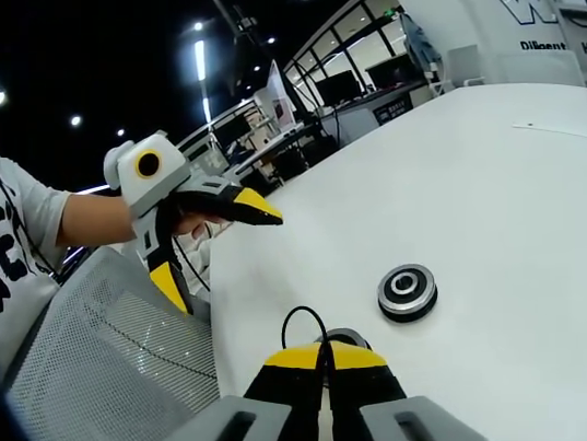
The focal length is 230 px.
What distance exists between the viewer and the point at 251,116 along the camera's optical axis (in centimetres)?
489.6

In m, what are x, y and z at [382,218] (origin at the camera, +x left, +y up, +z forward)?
(-0.102, 0.003, 0.253)

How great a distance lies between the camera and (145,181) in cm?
19.4

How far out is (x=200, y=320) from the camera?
284 millimetres

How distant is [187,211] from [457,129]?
1.603ft

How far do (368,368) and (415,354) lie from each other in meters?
0.066

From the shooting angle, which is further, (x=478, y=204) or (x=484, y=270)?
(x=478, y=204)

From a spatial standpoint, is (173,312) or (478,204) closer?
(478,204)

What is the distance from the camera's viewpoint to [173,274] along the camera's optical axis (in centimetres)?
16.5

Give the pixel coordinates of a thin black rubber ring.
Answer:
(300, 322)

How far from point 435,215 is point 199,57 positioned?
11.183ft

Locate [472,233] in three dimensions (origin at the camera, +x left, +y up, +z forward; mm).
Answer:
(-153, -9, 155)

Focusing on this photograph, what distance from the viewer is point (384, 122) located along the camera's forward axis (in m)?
1.917

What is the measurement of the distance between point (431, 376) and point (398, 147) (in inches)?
17.30

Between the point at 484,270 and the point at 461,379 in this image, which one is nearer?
the point at 461,379

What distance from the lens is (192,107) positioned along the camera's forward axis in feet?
14.233

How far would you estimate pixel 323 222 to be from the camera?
325 mm

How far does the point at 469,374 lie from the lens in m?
0.077
